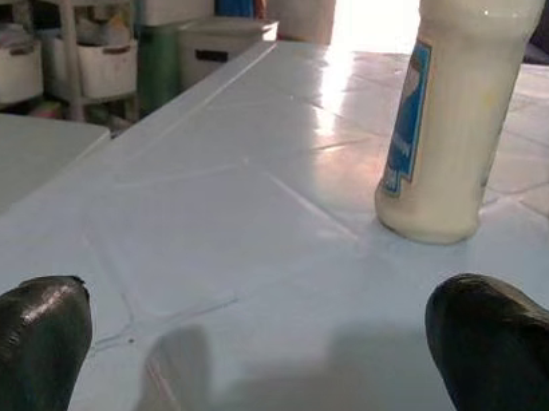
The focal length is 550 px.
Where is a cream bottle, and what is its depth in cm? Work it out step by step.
Location: (458, 97)
Edges: (404, 77), (508, 102)
Span in the image = √((508 − 404)² + (102 − 77)²) = 107 px
Actual span ≈ 4.4 cm
Distance from the camera = focal length × actual span ÷ span in the image = 550 × 4.4 ÷ 107 = 22.6 cm
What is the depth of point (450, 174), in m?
0.237
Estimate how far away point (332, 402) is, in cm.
17.3
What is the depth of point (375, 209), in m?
0.282
